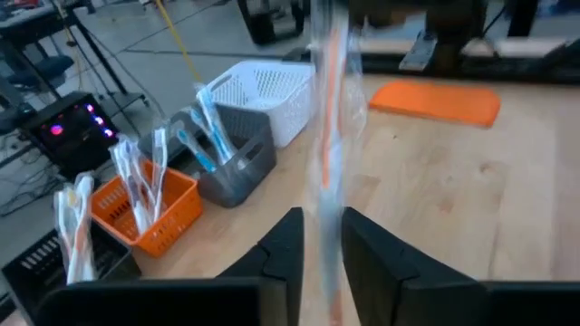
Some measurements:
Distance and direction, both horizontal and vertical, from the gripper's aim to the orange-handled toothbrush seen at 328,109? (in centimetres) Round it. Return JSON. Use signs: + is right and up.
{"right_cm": 0, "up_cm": 4}
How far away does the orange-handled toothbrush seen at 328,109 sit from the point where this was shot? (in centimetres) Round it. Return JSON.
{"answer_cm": 11}
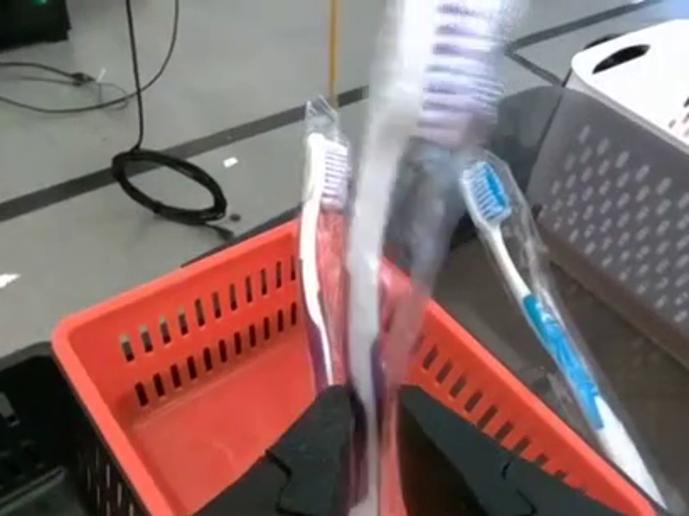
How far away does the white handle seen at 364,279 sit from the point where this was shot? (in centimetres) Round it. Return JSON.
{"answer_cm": 11}
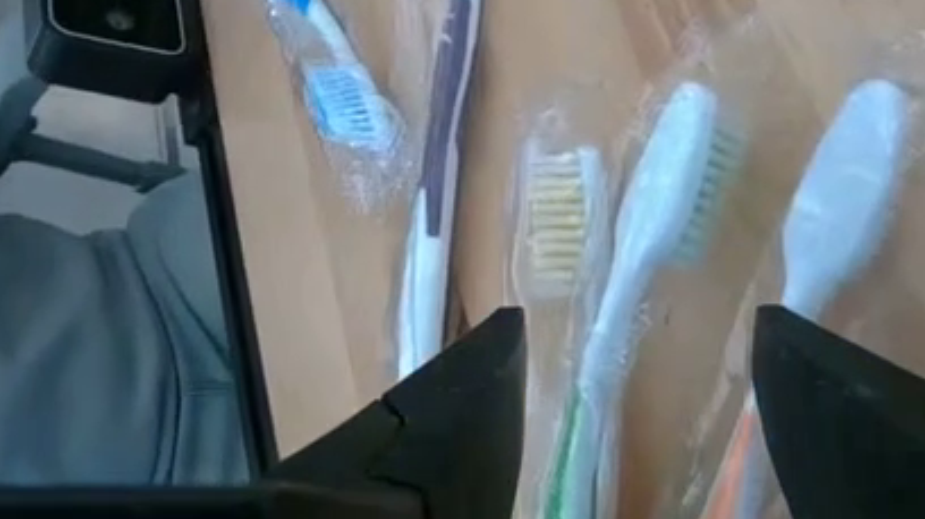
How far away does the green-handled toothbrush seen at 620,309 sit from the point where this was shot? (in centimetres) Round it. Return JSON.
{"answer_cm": 12}
